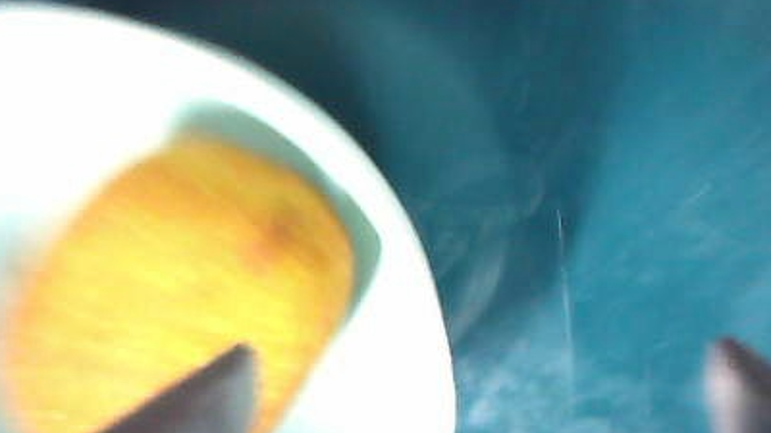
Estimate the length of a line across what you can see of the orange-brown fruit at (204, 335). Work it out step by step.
Real size ≈ 5.0 cm
Opposite edges: (54, 241), (296, 392)
Size in pixels = √((296 - 54)² + (392 - 241)²) = 285 px
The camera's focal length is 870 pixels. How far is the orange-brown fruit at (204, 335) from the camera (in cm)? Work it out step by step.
Depth = focal length × real size / size in pixels = 870 × 5.0 / 285 = 15.3 cm
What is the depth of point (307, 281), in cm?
15.9
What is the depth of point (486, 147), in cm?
18.3
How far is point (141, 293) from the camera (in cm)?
15.1
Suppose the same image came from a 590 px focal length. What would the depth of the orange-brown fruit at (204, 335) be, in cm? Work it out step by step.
Depth = focal length × real size / size in pixels = 590 × 5.0 / 285 = 10.4 cm
